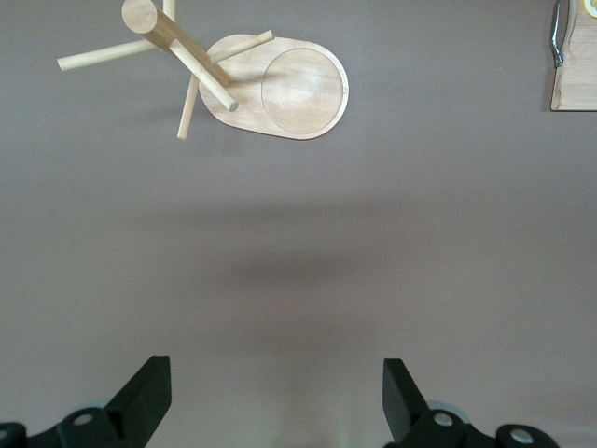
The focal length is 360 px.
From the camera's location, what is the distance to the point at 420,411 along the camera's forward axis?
0.113 meters

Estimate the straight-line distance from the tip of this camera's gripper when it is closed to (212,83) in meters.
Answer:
0.226

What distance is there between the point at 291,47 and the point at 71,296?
535 mm

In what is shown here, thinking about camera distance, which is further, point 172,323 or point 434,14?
point 172,323

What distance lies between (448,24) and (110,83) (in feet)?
1.630

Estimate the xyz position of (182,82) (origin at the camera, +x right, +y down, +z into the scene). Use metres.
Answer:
(-0.174, -0.213, 0.527)

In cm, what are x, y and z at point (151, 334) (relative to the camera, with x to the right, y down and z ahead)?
(-26.1, 18.6, 62.6)

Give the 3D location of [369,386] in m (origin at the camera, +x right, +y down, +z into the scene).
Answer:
(0.126, 0.292, 0.661)

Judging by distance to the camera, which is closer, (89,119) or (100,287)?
(89,119)

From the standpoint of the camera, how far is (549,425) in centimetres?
68.9

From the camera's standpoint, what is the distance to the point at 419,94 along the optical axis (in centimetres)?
53.7

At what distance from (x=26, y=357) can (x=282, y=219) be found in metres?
0.516

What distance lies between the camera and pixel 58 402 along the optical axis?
25.82 inches

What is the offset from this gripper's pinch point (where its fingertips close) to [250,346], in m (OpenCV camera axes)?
(-0.079, 0.147, 0.471)

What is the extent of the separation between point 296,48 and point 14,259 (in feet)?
1.833

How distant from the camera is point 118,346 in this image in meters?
0.631

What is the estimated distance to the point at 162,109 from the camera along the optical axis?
53.6 cm

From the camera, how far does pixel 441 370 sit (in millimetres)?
655

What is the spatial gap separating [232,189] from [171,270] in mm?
173

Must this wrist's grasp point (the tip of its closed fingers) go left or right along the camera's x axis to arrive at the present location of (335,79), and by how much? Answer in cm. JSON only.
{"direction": "right", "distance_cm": 5.9}

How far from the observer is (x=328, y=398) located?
66.5 centimetres

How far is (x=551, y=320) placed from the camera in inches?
24.98

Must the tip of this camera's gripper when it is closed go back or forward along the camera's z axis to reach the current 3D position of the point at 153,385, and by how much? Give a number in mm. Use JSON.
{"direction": "back", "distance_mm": 31}

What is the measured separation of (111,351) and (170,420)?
0.567 ft
